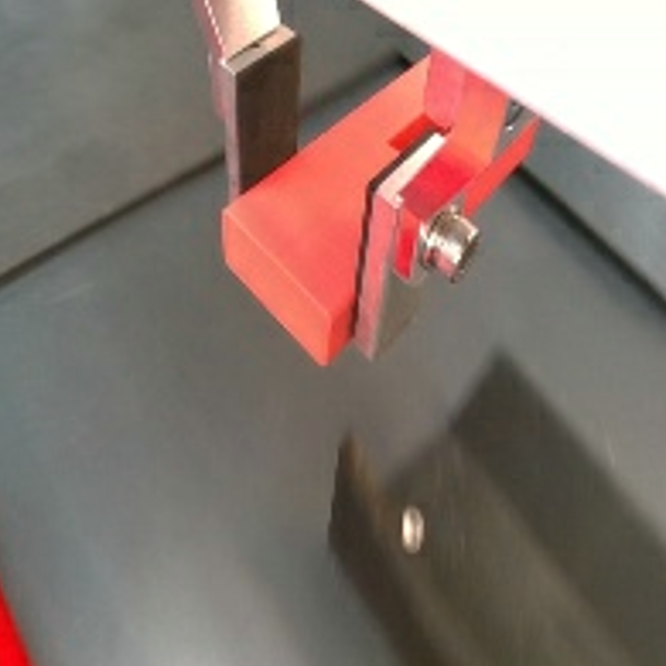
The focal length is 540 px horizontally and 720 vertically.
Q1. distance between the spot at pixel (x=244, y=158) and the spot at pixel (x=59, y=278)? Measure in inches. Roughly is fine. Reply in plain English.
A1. The direct distance between the spot at pixel (x=244, y=158) and the spot at pixel (x=59, y=278) works out to 9 inches.

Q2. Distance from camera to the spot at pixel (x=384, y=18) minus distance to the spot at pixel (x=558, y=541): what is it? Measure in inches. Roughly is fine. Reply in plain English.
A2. Measured from the camera, the spot at pixel (x=384, y=18) sits behind the spot at pixel (x=558, y=541) by 7 inches.

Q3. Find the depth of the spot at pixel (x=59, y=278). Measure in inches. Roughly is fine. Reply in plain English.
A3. Measured from the camera, the spot at pixel (x=59, y=278) is 12 inches away.

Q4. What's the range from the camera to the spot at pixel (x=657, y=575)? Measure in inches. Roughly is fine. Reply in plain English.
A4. Seen from the camera, the spot at pixel (x=657, y=575) lies at a depth of 9 inches.

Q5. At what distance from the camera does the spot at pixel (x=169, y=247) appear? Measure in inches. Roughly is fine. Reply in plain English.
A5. The photo places the spot at pixel (x=169, y=247) at a depth of 13 inches.

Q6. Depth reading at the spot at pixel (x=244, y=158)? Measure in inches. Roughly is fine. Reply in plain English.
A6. The range from the camera to the spot at pixel (x=244, y=158) is 6 inches.

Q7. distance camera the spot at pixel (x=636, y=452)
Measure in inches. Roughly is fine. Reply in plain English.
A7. The spot at pixel (x=636, y=452) is at a depth of 11 inches.

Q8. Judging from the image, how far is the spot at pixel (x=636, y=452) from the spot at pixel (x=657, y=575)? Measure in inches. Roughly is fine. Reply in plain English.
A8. A straight line from the spot at pixel (x=636, y=452) to the spot at pixel (x=657, y=575) would be 3 inches long.

